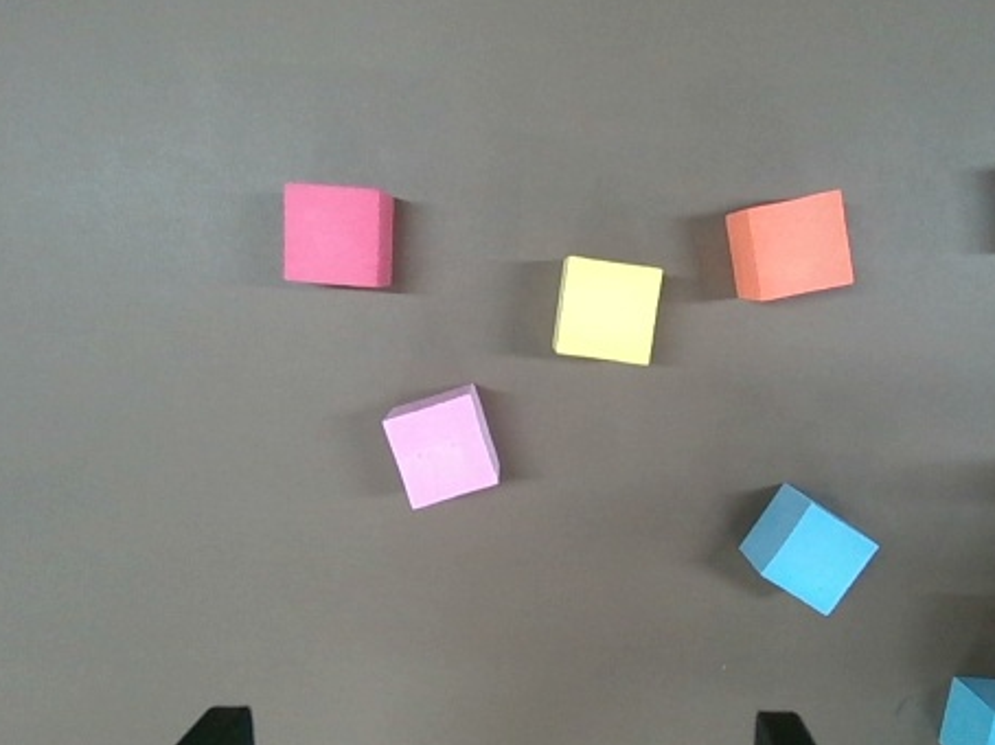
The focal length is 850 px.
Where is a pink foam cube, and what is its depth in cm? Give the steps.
Location: (338, 231)
Endpoints: (286, 234), (391, 238)
Size in the image = √((391 − 286)² + (238 − 234)²) = 105 px
Physical size ≈ 6.4 cm
Depth = focal length × physical size / size in the image = 850 × 6.4 / 105 = 51.8 cm
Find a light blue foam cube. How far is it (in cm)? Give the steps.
Location: (801, 548)
Endpoints: (758, 518), (851, 581)
Size in the image = √((851 − 758)² + (581 − 518)²) = 112 px
Physical size ≈ 7.7 cm
Depth = focal length × physical size / size in the image = 850 × 7.7 / 112 = 58.4 cm
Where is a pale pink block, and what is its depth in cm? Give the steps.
Location: (441, 439)
Endpoints: (427, 400), (457, 496)
Size in the image = √((457 − 427)² + (496 − 400)²) = 101 px
Physical size ≈ 6.6 cm
Depth = focal length × physical size / size in the image = 850 × 6.6 / 101 = 55.5 cm
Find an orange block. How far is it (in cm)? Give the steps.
Location: (792, 248)
Endpoints: (733, 256), (846, 238)
Size in the image = √((846 − 733)² + (256 − 238)²) = 114 px
Physical size ≈ 7.3 cm
Depth = focal length × physical size / size in the image = 850 × 7.3 / 114 = 54.4 cm
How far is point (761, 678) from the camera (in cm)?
66.7
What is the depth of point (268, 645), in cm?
63.7
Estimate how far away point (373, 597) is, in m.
0.635
